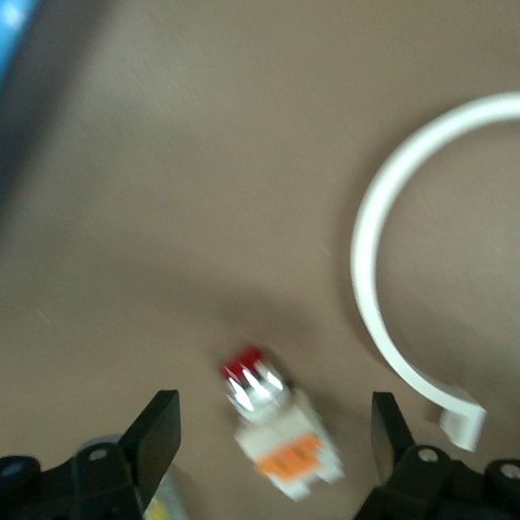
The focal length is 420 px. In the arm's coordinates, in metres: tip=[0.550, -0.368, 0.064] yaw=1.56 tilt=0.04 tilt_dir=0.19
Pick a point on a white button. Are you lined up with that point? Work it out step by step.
White button: at (276, 432)
Spot straight below the gripper: (280, 372)
Gap right in the image ≈ -0.003 m
Gap up in the image ≈ -0.026 m
Image right, in the arm's axes = (cos(yaw), sin(yaw)) = (cos(1.56), sin(1.56)) = (0.011, 1.000)
Image up, in the arm's axes = (-sin(yaw), cos(yaw)) = (-1.000, 0.011)
Move = gap right * image right + gap up * image up = -0.003 * (0.011, 1.000) + (-0.026) * (-1.000, 0.011) = (0.026, -0.003) m
New position = tip + move = (0.550, -0.368) + (0.026, -0.003) = (0.576, -0.371) m
Length of the move = sqrt(0.026^2 + (-0.003)^2) = 0.026 m
Lined up (within 0.02 m)? 0.026 >= 0.02, so no
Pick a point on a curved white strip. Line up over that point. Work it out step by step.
Curved white strip: at (364, 261)
Spot straight below the gripper: (280, 372)
Gap right in the image ≈ 0.042 m
Gap up in the image ≈ 0.057 m
Image right, in the arm's axes = (cos(yaw), sin(yaw)) = (cos(1.56), sin(1.56)) = (0.011, 1.000)
Image up, in the arm's axes = (-sin(yaw), cos(yaw)) = (-1.000, 0.011)
Move = gap right * image right + gap up * image up = 0.042 * (0.011, 1.000) + 0.057 * (-1.000, 0.011) = (-0.057, 0.043) m
New position = tip + move = (0.550, -0.368) + (-0.057, 0.043) = (0.493, -0.325) m
Length of the move = sqrt((-0.057)^2 + 0.043^2) = 0.071 m
Lined up before the move (within 0.02 m)? 0.071 >= 0.02, so no
